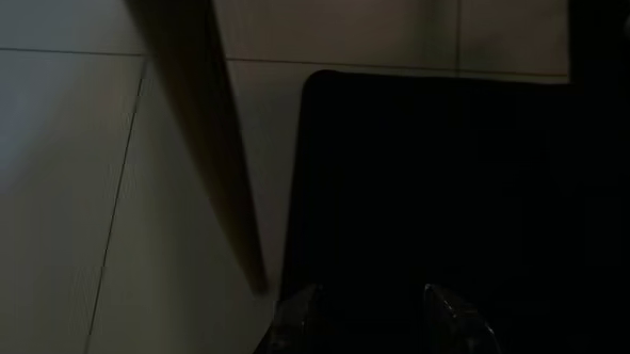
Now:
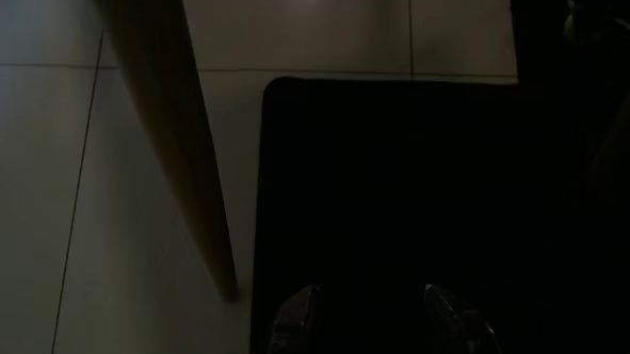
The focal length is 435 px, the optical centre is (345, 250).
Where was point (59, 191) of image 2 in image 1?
[105, 174]
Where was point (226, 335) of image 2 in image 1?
[252, 324]
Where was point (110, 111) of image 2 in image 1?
[156, 98]
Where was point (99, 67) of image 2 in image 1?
[147, 55]
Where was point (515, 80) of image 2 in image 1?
[567, 79]
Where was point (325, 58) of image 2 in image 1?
[369, 52]
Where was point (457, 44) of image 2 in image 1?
[507, 41]
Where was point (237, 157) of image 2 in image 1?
[274, 149]
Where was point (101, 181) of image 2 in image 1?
[144, 166]
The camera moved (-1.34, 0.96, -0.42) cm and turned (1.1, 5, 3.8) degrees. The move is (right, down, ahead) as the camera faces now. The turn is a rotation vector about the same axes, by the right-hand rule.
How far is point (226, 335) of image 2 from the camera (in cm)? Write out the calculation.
Same point in image 1: (252, 324)
Lens distortion: small
With the camera's turn undone = (252, 324) rotated by (-1.1, -5, -3.8) degrees = (217, 342)
Parallax in x = 217 - 226 = -9 px, too small to triangulate
Depth: about 71.3 cm
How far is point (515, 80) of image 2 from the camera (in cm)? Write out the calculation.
Same point in image 1: (567, 79)
Lens distortion: small
With the camera's turn undone = (567, 79) rotated by (-1.1, -5, -3.8) degrees = (509, 82)
Parallax in x = 509 - 515 = -6 px, too small to triangulate
Depth: about 82.4 cm
